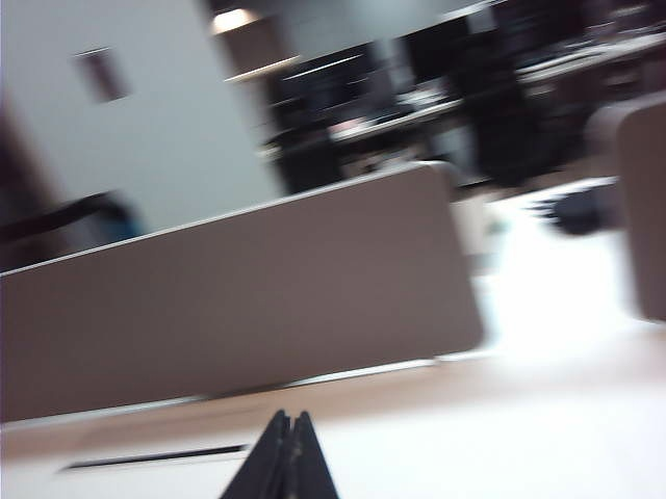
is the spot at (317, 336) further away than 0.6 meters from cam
yes
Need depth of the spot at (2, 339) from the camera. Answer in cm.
92.0
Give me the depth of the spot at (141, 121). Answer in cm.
294.3
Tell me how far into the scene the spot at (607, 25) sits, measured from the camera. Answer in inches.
112.2
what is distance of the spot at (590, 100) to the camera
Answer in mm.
3120
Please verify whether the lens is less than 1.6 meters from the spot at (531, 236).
yes
